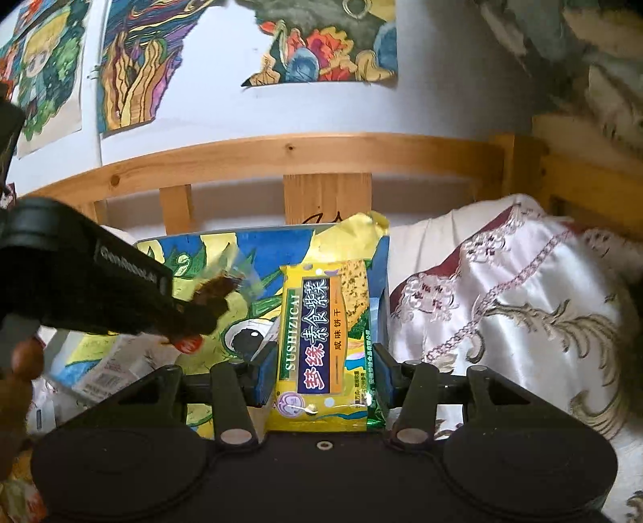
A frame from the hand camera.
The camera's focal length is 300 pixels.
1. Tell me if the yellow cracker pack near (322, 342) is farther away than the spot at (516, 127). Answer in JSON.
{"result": false}
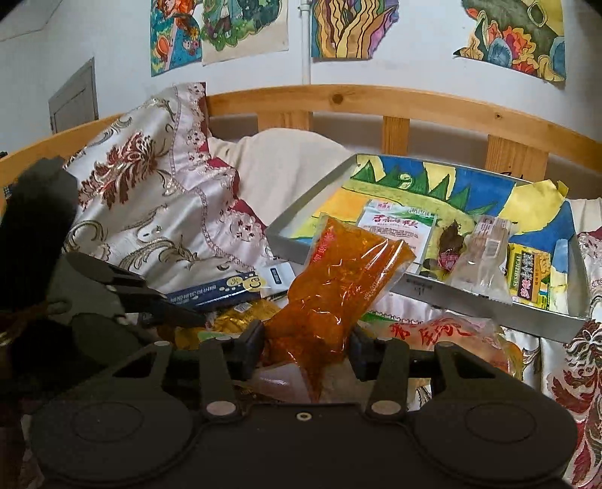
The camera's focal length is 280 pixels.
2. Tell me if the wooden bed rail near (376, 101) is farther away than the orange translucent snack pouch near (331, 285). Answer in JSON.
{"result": true}
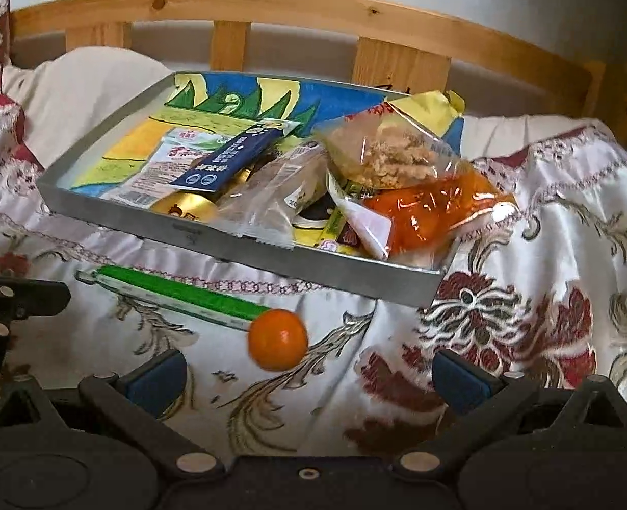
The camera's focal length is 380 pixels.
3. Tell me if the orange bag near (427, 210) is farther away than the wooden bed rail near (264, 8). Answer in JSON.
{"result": false}
